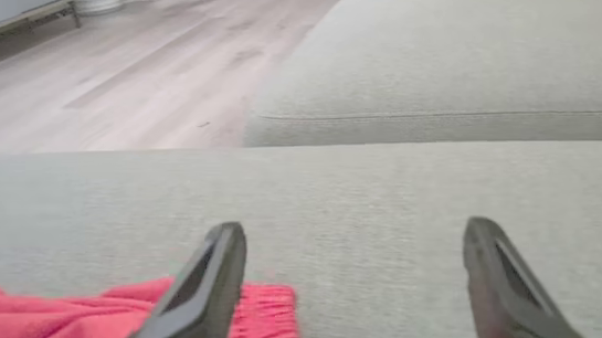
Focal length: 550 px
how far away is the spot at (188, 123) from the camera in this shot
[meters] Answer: 1.54 m
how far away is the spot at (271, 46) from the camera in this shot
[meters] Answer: 2.14 m
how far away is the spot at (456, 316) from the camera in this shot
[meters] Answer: 0.22 m
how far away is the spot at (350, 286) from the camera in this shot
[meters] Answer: 0.25 m
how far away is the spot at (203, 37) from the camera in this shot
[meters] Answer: 2.46 m
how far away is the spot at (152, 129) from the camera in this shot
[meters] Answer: 1.53 m
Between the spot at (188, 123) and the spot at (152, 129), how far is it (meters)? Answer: 0.10 m
